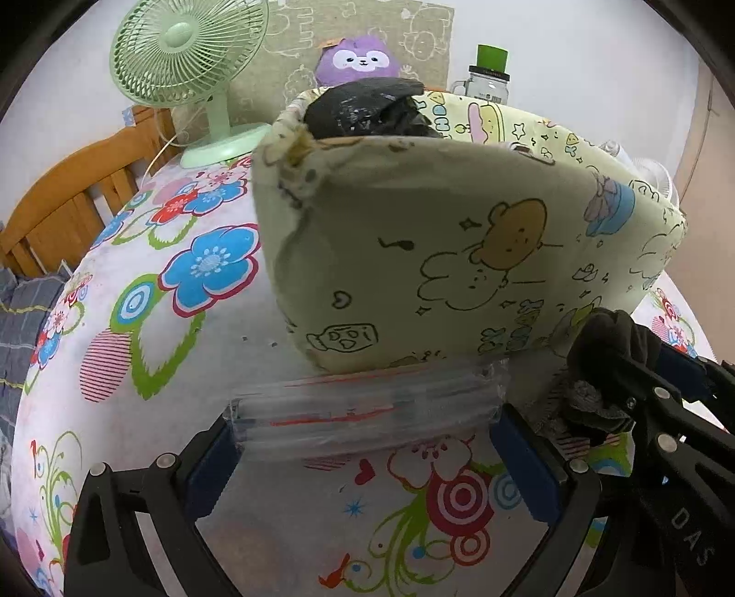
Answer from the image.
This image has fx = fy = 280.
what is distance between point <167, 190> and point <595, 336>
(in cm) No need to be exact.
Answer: about 44 cm
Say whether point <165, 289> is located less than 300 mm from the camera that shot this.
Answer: yes
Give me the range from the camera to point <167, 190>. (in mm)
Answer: about 272 mm
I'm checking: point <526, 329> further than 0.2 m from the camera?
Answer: no
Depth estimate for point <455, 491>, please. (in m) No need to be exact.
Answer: about 0.09 m
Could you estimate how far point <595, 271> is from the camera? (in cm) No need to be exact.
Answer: about 8 cm
